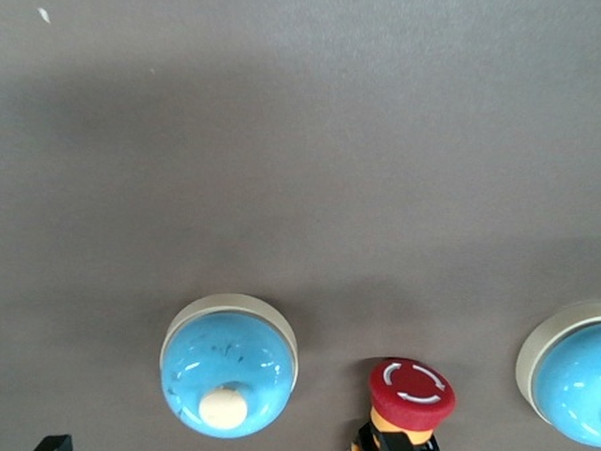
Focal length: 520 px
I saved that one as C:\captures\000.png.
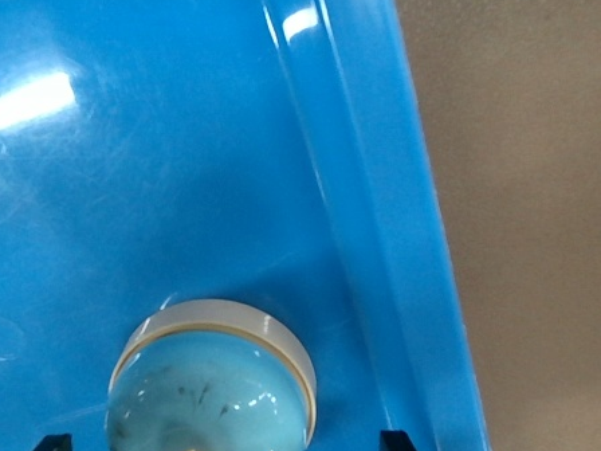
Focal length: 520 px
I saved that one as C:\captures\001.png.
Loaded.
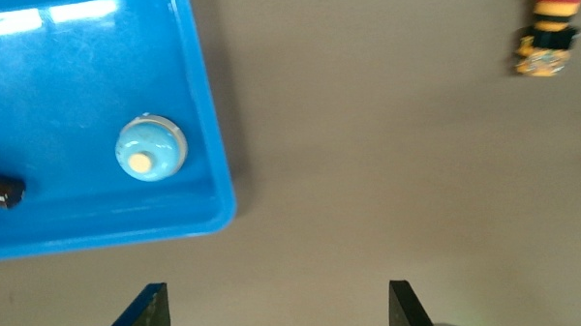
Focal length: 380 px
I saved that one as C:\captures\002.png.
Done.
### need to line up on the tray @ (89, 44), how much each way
18.4 centimetres to the left, then 13.7 centimetres up

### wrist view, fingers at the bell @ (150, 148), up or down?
Up

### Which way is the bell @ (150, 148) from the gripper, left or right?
Left

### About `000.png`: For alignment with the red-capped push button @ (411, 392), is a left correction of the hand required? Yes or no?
No

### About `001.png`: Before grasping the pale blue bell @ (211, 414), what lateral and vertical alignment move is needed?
0.2 centimetres to the left, then 2.2 centimetres up

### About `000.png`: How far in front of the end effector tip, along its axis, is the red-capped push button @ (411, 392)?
Roughly 6.2 centimetres

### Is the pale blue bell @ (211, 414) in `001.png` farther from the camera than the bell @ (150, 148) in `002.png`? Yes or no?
No

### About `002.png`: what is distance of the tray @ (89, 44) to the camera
Roughly 34.1 centimetres

